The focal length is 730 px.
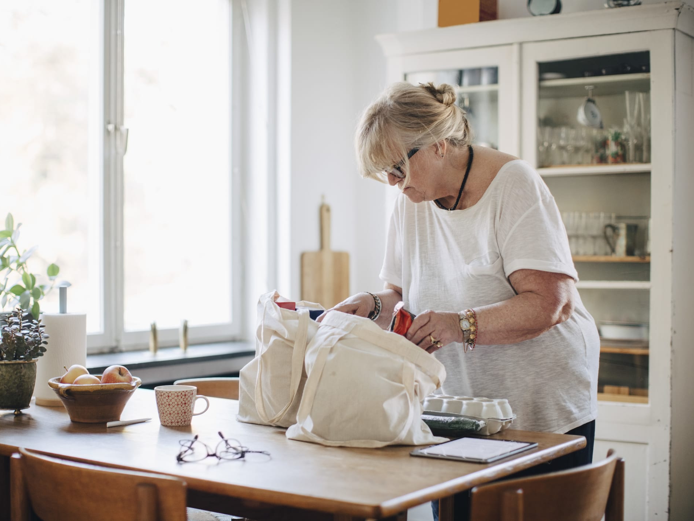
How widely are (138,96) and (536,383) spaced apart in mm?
1946

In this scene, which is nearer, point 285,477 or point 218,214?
point 285,477

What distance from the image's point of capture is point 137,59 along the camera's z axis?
281 centimetres

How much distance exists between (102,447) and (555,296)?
92cm

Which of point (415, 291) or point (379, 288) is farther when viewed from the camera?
point (379, 288)

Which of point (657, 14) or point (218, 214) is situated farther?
point (218, 214)

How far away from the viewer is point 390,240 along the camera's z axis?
1896 millimetres

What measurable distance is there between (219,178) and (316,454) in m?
2.16

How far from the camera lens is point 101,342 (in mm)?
2640

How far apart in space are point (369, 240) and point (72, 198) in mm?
1436

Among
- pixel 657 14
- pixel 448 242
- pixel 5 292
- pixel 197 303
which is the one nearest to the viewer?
pixel 448 242

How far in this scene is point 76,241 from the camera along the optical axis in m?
2.60

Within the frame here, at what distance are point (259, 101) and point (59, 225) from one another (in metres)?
1.09

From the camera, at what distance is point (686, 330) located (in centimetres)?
271

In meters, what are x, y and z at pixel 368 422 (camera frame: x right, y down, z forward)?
(0.04, 0.27, 1.23)

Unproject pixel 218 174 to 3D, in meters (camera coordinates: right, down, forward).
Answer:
(-0.56, -0.38, 3.18)

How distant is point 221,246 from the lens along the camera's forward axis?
125 inches

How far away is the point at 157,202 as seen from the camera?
9.53 feet

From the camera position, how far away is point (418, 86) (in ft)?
5.23

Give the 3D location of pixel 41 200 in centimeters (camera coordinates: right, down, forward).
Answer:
(-105, -21, 249)

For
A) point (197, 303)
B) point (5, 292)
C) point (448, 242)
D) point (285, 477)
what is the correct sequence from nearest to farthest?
1. point (285, 477)
2. point (448, 242)
3. point (5, 292)
4. point (197, 303)

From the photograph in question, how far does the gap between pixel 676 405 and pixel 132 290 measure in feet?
6.74

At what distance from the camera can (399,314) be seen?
1419 millimetres
